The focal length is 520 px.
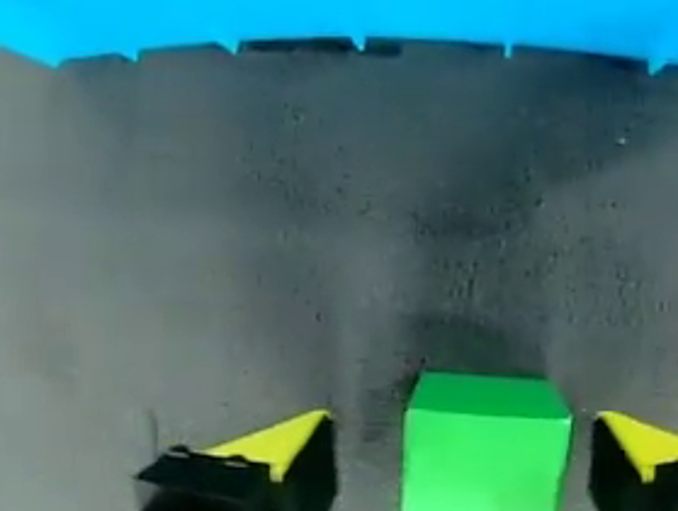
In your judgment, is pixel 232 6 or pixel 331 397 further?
pixel 331 397

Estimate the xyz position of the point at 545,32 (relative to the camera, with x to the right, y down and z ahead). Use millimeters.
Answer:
(41, -47, 95)

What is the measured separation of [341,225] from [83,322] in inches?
3.40

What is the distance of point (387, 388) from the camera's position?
11.6 cm

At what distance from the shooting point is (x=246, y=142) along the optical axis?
125 millimetres

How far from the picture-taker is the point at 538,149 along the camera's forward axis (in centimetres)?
10.6

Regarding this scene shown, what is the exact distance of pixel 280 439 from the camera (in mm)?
90

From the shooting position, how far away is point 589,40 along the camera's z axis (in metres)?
0.094

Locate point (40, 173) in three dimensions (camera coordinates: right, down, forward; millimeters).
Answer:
(-100, -24, 147)

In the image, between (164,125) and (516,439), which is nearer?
(516,439)

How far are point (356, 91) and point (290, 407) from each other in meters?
0.077

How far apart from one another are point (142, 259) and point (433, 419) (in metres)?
0.090

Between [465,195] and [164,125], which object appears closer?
[465,195]

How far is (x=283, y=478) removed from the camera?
0.078 m

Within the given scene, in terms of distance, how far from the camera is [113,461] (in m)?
0.140

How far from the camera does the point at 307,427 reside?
94 millimetres

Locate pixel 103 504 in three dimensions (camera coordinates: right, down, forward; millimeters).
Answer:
(-83, 79, 143)

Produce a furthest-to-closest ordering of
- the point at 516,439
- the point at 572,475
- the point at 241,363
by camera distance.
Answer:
the point at 241,363 → the point at 572,475 → the point at 516,439

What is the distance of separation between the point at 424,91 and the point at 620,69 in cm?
4.7

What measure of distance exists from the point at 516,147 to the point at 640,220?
1.28 inches

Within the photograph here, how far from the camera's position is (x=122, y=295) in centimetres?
13.7

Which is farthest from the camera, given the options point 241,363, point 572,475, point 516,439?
point 241,363

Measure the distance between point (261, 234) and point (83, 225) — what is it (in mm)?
61
